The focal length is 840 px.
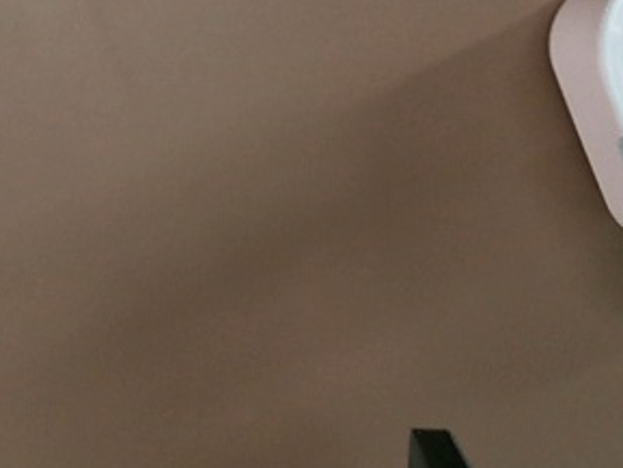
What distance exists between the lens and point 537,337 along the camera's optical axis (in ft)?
2.134

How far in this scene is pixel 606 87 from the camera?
47.2 cm

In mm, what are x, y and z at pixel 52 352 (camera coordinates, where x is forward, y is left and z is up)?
(596, 186, -85)

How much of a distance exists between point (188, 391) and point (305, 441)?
9.5 centimetres

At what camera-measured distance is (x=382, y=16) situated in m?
0.574

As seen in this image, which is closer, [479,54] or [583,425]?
[479,54]

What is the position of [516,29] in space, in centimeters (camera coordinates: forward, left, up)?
(59.1, -14.2, 14.4)

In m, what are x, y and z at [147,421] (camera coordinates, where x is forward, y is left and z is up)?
(0.620, 0.121, -0.136)

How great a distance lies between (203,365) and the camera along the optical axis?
2.021ft

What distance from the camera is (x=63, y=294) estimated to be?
23.11 inches

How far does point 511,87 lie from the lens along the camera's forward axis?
1.971 ft

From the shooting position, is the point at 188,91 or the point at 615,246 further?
the point at 615,246

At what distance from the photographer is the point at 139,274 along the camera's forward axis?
592 millimetres

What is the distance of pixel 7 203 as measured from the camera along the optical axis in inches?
22.24

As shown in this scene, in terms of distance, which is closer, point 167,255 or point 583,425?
point 167,255

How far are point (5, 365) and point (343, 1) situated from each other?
13.87 inches

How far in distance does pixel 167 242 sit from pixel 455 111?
22.4 cm

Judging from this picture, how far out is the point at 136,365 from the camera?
608mm

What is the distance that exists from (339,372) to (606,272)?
0.687ft

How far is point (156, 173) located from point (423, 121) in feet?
0.628

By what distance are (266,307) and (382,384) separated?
0.106 m
